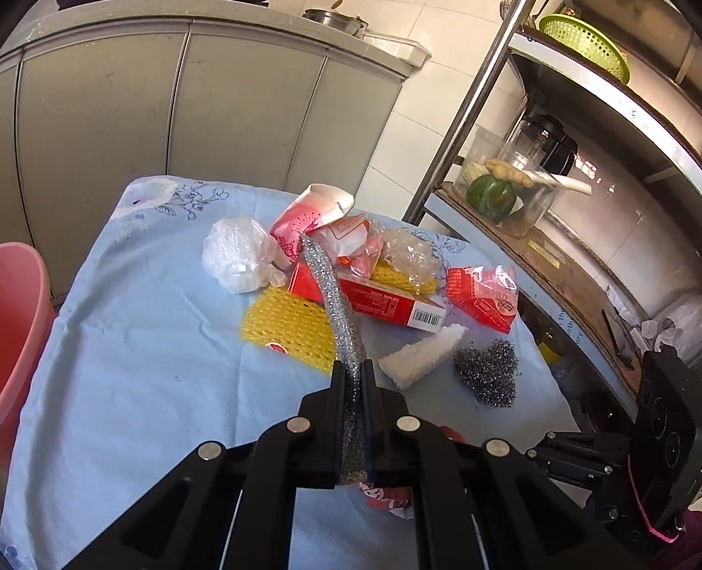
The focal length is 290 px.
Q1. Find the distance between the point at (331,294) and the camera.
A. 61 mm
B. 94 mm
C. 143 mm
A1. C

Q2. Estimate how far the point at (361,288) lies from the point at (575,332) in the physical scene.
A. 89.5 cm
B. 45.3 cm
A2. B

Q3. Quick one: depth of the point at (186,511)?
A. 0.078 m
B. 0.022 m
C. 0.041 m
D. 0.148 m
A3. C

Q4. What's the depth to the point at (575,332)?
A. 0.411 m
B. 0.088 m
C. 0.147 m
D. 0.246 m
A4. A

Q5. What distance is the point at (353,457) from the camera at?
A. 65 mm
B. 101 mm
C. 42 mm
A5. B

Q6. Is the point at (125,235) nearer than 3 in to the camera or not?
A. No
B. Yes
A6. A

